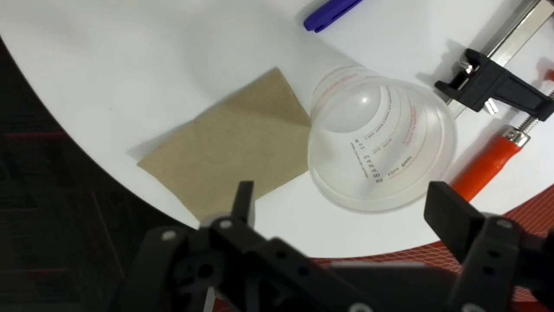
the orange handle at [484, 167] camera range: 0.327 metres
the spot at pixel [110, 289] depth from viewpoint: 1.314 metres
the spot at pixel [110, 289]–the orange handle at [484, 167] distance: 1.445 metres
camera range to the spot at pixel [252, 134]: 0.312 metres
